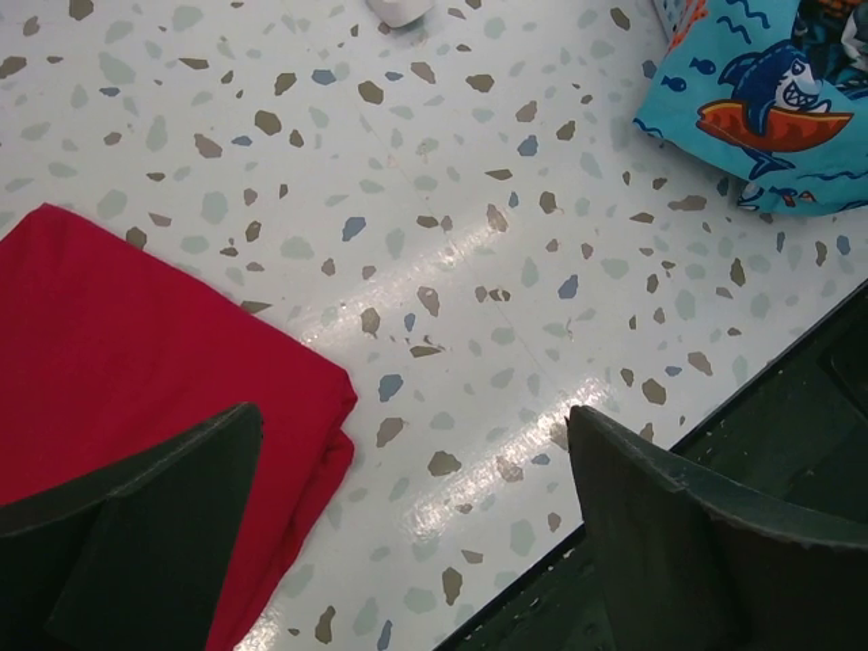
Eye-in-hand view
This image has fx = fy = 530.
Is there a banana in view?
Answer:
No, there isn't.
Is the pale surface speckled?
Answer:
Yes, it has speckles.
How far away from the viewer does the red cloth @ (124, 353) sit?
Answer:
That's 28.7 centimeters.
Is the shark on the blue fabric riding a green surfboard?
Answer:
No, the board is orange.
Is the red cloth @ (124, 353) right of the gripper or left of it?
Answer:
From what I can see, left.
